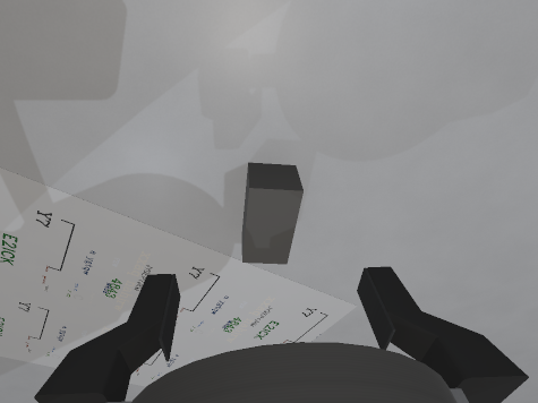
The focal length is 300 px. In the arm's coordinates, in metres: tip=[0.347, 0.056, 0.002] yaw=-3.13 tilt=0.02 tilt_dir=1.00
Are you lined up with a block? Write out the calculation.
Block: at (270, 212)
Spot straight below the gripper: (263, 220)
Gap right in the image: about 0.003 m
Gap up in the image: about 0.005 m
Image right, in the arm's axes = (cos(yaw), sin(yaw)) = (cos(-3.13), sin(-3.13)) = (-1.000, -0.012)
Image up, in the arm's axes = (-sin(yaw), cos(yaw)) = (0.012, -1.000)
Move = gap right * image right + gap up * image up = 0.003 * (-1.000, -0.012) + 0.005 * (0.012, -1.000) = (-0.003, -0.005) m
Goal = tip + move = (0.347, 0.056) + (-0.003, -0.005) = (0.344, 0.051) m
Distance to move = sqrt((-0.003)^2 + (-0.005)^2) = 0.006 m
Lined up (within 0.02 m)? 0.006 < 0.02, so yes
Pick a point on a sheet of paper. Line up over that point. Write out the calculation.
Sheet of paper: at (93, 274)
Spot straight below the gripper: (263, 220)
Gap right in the image: about -0.114 m
Gap up in the image: about -0.064 m
Image right, in the arm's axes = (cos(yaw), sin(yaw)) = (cos(-3.13), sin(-3.13)) = (-1.000, -0.012)
Image up, in the arm's axes = (-sin(yaw), cos(yaw)) = (0.012, -1.000)
Move = gap right * image right + gap up * image up = -0.114 * (-1.000, -0.012) + (-0.064) * (0.012, -1.000) = (0.113, 0.065) m
Goal = tip + move = (0.347, 0.056) + (0.113, 0.065) = (0.460, 0.121) m
Distance to move = sqrt(0.113^2 + 0.065^2) = 0.130 m
Already lined up (within 0.02 m)? 0.130 >= 0.02, so no
